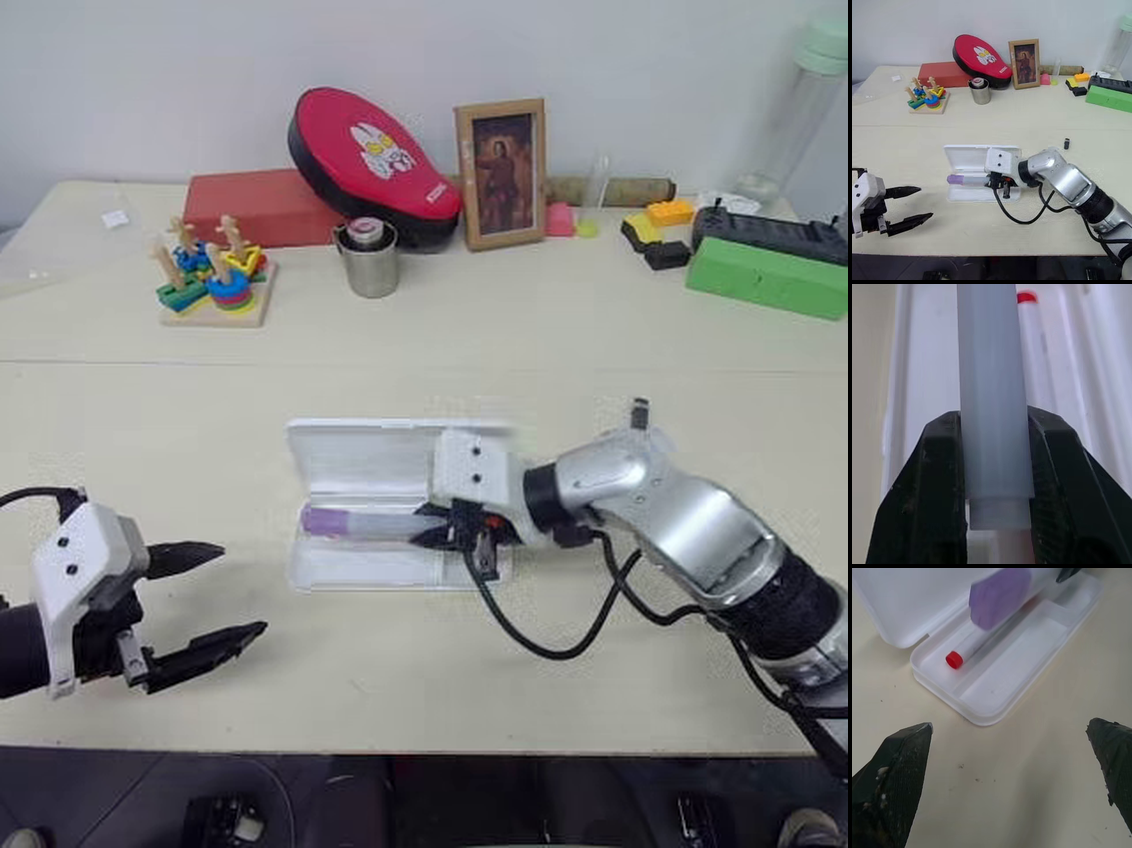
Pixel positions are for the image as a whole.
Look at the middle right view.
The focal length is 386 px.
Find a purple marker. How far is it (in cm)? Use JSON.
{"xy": [985, 334], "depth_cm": 9.0}
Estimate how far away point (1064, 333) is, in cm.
21.0
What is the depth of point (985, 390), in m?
0.085
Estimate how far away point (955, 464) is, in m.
0.071
